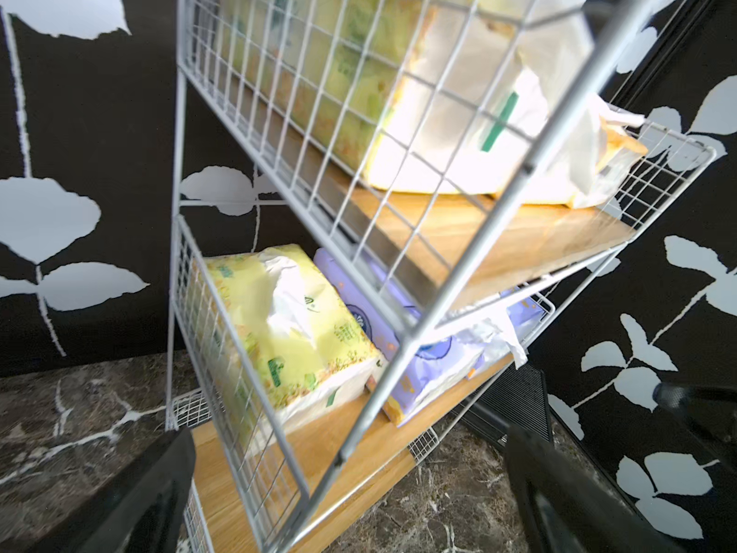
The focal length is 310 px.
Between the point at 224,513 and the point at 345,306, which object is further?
the point at 224,513

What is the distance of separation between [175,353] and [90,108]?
0.33m

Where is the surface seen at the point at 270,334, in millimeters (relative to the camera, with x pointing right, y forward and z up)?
(-60, 184, -32)

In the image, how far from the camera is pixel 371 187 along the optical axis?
0.09m

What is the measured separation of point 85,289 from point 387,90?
47.2 centimetres

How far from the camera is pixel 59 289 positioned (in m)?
0.36

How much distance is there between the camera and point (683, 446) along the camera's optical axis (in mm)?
611

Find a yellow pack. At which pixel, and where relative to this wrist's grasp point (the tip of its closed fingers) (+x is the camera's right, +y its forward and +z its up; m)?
(289, 325), offset (-0.044, 0.090, 0.021)

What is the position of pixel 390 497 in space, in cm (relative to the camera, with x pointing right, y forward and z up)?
(3.0, 44.5, -29.1)

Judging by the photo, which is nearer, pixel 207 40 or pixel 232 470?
pixel 207 40

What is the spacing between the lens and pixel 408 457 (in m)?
0.48

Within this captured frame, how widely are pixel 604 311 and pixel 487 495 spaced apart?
451 millimetres

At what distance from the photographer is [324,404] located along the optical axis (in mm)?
204

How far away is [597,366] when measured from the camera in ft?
2.34

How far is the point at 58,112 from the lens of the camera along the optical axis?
0.26 meters

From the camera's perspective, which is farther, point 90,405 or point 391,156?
point 90,405

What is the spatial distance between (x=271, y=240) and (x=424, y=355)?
321mm

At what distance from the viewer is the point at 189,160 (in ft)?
1.10
